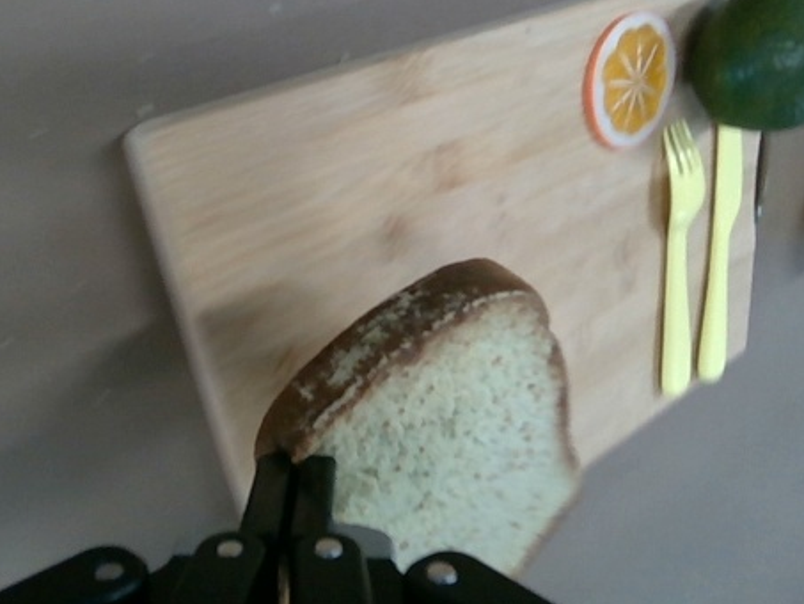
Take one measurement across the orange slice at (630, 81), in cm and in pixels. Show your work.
Physical size ≈ 5.7 cm
Edge pixels: (630, 15), (630, 146)
Size in the image = 146 − 15 = 131 px
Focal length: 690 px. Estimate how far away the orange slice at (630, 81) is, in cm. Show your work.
Distance = focal length × physical size / size in the image = 690 × 5.7 / 131 = 30.0 cm
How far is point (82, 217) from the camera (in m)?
0.21
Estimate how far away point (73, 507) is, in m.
0.23
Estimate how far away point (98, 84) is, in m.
0.20
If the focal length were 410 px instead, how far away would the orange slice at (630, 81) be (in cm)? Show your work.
Distance = focal length × physical size / size in the image = 410 × 5.7 / 131 = 17.8 cm
